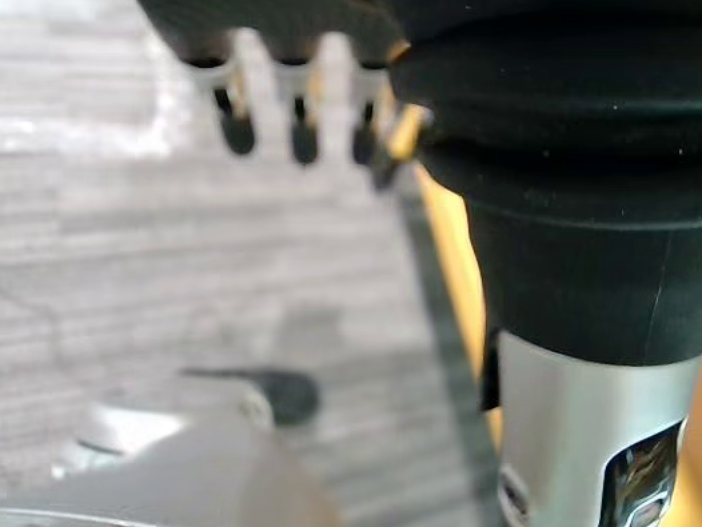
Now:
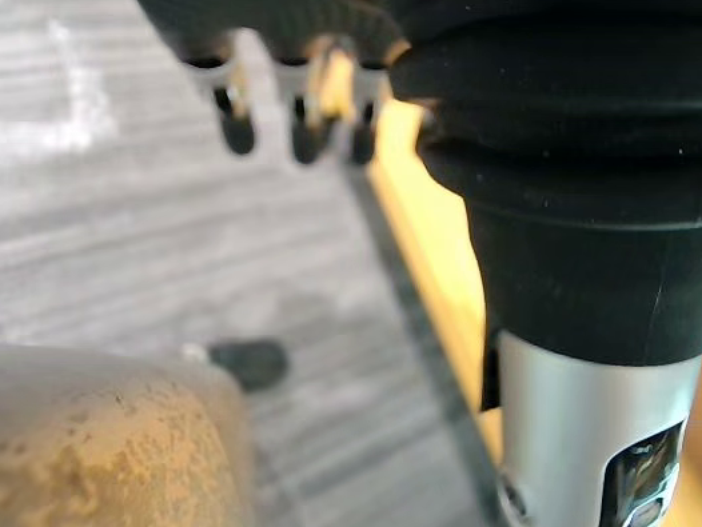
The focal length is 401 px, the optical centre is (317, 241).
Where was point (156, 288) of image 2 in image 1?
[206, 303]
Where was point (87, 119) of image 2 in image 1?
[169, 129]
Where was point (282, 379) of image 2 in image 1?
[312, 417]
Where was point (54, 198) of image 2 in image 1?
[126, 199]
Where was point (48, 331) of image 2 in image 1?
[100, 328]
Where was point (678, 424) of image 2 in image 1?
on the gripper
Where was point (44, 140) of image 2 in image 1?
[126, 144]
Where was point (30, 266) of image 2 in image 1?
[94, 261]
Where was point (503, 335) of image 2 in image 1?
on the gripper
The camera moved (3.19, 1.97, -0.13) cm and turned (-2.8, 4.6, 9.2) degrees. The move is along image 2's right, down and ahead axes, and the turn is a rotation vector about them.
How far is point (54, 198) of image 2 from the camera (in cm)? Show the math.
In image 1: (126, 199)
Lens distortion: small
Without the rotation = (126, 199) rotated by (2.8, -4.6, -9.2) degrees = (78, 212)
Shift in x = 78 - 54 = 24 px
Pixels from centre = 78 - 317 = -239 px
Depth = (focal length * move right - pixels from centre * move ahead) / shift = (401 * 3.19 - (-239) * (-0.13)) / 24 = (1279.19 - 31.07) / 24 = 1248.12 / 24 = 52.0 cm
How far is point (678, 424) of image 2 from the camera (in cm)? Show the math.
In image 1: it moves with the camera, so can't triangulate
Depth by eye ≈ 6.0 cm
